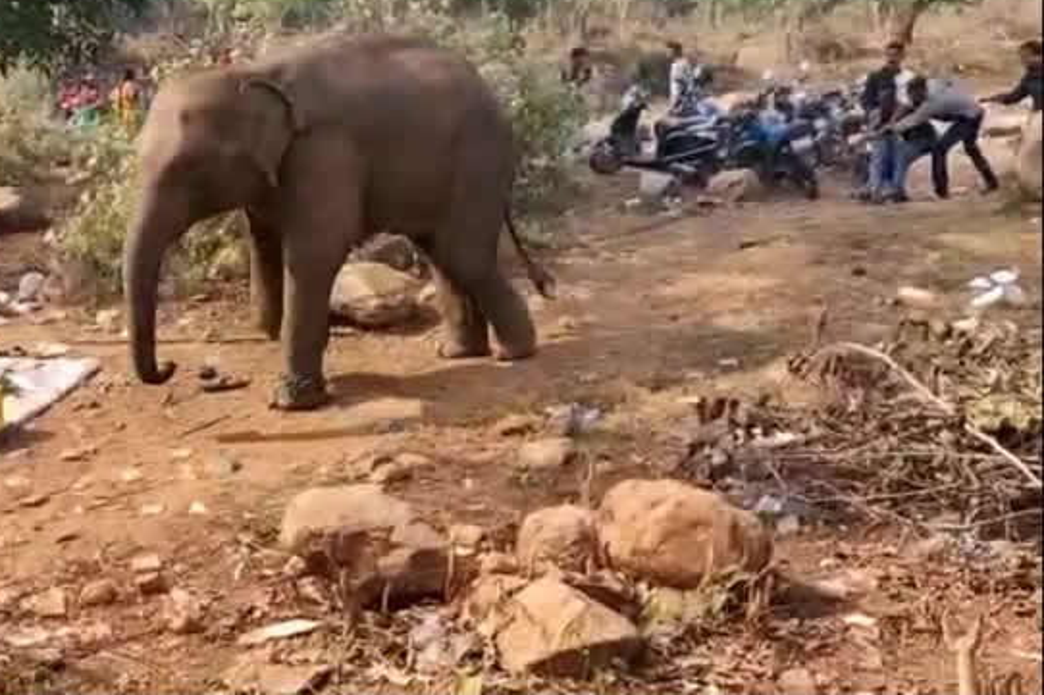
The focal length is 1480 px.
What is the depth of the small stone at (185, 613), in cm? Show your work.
Endpoints: (183, 589), (183, 633)
Real size ≈ 12.1 cm
Size in the image = 633 − 589 = 44 px
Depth = focal length × real size / size in the image = 1480 × 12.1 / 44 = 407.0 cm
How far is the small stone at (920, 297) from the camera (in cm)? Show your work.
Endpoints: (894, 295), (941, 303)
Real size ≈ 23.9 cm
Size in the image = √((941 − 894)² + (303 − 295)²) = 48 px
Depth = focal length × real size / size in the image = 1480 × 23.9 / 48 = 736.9 cm
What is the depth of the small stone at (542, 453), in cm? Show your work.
Endpoints: (516, 456), (575, 450)
Real size ≈ 21.2 cm
Size in the image = √((575 − 516)² + (456 − 450)²) = 59 px
Depth = focal length × real size / size in the image = 1480 × 21.2 / 59 = 531.8 cm
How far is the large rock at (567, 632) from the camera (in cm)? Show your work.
Endpoints: (495, 631), (642, 642)
Real size ≈ 35.1 cm
Size in the image = √((642 − 495)² + (642 − 631)²) = 147 px
Depth = focal length × real size / size in the image = 1480 × 35.1 / 147 = 353.4 cm
